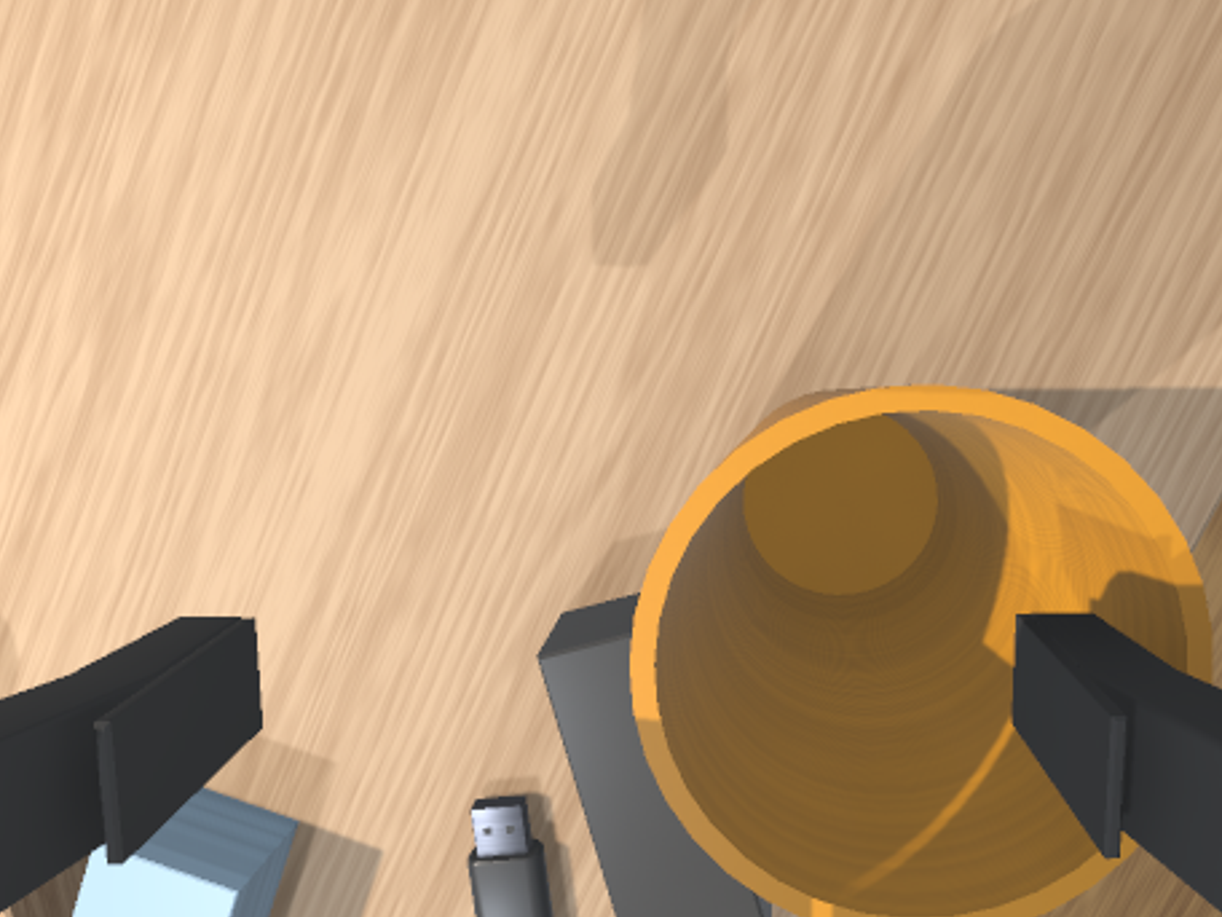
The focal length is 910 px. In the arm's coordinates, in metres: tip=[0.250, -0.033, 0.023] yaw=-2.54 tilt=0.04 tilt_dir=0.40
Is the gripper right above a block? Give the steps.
Block: at (631, 813)
Spot straight below the gripper: (682, 513)
Error right in the image: about -0.009 m
Error up in the image: about -0.056 m
Image right, in the arm's axes = (cos(yaw), sin(yaw)) = (cos(-2.54), sin(-2.54)) = (-0.824, -0.566)
Image up, in the arm's axes = (-sin(yaw), cos(yaw)) = (0.566, -0.824)
Move = error right * image right + error up * image up = -0.009 * (-0.824, -0.566) + (-0.056) * (0.566, -0.824) = (-0.024, 0.051) m
Goal = tip + move = (0.250, -0.033) + (-0.024, 0.051) = (0.226, 0.018) m
Length of the move = sqrt((-0.024)^2 + 0.051^2) = 0.056 m
Lined up (within 0.02 m)? 0.056 >= 0.02, so no
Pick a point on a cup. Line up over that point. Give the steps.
Cup: at (893, 652)
Spot straight below the gripper: (682, 513)
Error right in the image: about 0.042 m
Error up in the image: about -0.019 m
Image right, in the arm's axes = (cos(yaw), sin(yaw)) = (cos(-2.54), sin(-2.54)) = (-0.824, -0.566)
Image up, in the arm's axes = (-sin(yaw), cos(yaw)) = (0.566, -0.824)
Move = error right * image right + error up * image up = 0.042 * (-0.824, -0.566) + (-0.019) * (0.566, -0.824) = (-0.045, -0.008) m
Goal = tip + move = (0.250, -0.033) + (-0.045, -0.008) = (0.205, -0.041) m
Length of the move = sqrt((-0.045)^2 + (-0.008)^2) = 0.046 m
Lined up before the move (within 0.02 m)? 0.046 >= 0.02, so no
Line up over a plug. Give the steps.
Plug: at (513, 912)
Spot straight below the gripper: (682, 513)
Error right in the image: about -0.040 m
Error up in the image: about -0.092 m
Image right, in the arm's axes = (cos(yaw), sin(yaw)) = (cos(-2.54), sin(-2.54)) = (-0.824, -0.566)
Image up, in the arm's axes = (-sin(yaw), cos(yaw)) = (0.566, -0.824)
Move = error right * image right + error up * image up = -0.040 * (-0.824, -0.566) + (-0.092) * (0.566, -0.824) = (-0.019, 0.098) m
Goal = tip + move = (0.250, -0.033) + (-0.019, 0.098) = (0.231, 0.065) m
Length of the move = sqrt((-0.019)^2 + 0.098^2) = 0.100 m
Lined up before the move (within 0.02 m)? 0.100 >= 0.02, so no
